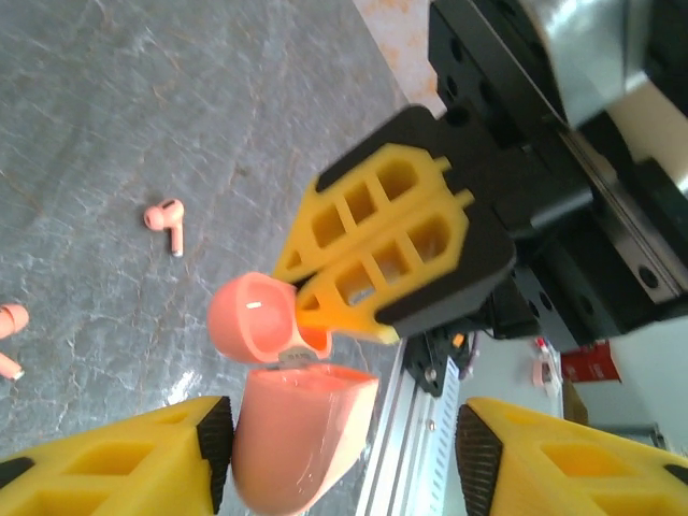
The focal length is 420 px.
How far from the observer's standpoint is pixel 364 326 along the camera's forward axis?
0.368 ft

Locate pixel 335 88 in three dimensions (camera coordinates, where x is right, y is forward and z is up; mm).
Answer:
(-3, 445, 180)

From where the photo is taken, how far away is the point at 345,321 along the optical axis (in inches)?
4.53

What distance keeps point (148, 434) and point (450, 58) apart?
119 mm

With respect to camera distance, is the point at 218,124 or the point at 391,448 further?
the point at 391,448

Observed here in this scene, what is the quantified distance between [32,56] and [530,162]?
9.56 inches

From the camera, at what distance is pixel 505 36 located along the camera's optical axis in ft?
0.354

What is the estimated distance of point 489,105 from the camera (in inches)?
4.38

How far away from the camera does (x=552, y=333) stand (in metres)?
0.141

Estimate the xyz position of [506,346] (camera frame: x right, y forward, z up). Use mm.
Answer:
(277, 694, -144)

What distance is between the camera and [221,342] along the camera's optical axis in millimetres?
96

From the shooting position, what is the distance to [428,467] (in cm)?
41.5

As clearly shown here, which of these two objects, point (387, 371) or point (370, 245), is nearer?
point (370, 245)

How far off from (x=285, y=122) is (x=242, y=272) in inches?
5.89

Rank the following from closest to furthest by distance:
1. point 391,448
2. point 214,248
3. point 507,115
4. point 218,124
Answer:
point 507,115
point 214,248
point 218,124
point 391,448

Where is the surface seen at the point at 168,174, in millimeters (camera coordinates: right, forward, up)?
(-105, 258, 52)

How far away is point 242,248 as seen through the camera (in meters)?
0.292

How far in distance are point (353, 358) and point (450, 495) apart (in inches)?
8.32

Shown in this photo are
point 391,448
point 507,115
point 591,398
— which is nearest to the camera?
point 507,115

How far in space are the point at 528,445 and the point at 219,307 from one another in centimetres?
6.7

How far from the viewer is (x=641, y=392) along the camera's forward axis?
10.938 ft

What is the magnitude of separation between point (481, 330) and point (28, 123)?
0.427 m

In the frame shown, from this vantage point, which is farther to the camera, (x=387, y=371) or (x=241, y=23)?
(x=387, y=371)
